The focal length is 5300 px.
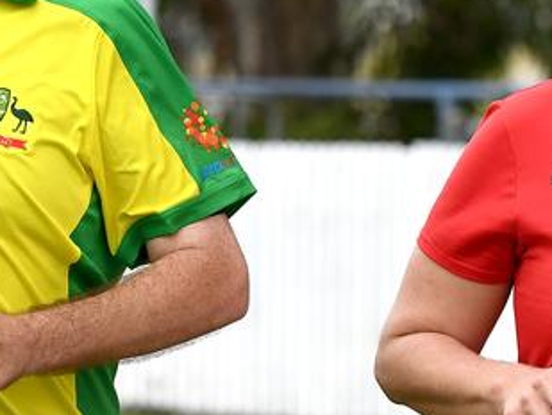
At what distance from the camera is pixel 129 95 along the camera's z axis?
8.21 meters

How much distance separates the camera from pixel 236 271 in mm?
8331

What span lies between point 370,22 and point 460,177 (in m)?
41.5

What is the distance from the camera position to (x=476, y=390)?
7.86 metres

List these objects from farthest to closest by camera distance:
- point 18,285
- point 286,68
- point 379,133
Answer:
1. point 286,68
2. point 379,133
3. point 18,285

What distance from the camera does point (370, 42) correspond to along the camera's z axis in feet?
163

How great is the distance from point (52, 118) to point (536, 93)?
77cm

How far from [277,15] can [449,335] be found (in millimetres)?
39551

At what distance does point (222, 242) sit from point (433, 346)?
0.40 metres

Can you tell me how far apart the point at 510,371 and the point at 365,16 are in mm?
42300

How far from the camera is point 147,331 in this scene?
317 inches

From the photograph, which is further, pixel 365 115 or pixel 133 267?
pixel 365 115

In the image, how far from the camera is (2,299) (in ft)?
26.1

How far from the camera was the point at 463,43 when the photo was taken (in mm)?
46946

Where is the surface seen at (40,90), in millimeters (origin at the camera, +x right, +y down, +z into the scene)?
(-361, -179, 8117)

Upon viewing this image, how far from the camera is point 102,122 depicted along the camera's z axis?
321 inches

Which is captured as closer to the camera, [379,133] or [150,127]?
[150,127]

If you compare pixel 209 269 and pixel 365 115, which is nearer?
pixel 209 269

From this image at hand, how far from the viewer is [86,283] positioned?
823 centimetres

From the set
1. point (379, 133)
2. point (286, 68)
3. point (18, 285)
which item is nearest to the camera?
point (18, 285)

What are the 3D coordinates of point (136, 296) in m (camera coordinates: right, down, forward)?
(-0.21, 0.13, 8.06)

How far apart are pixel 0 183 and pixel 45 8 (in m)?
0.41

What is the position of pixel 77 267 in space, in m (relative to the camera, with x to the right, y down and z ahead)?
(-0.31, 0.09, 8.16)
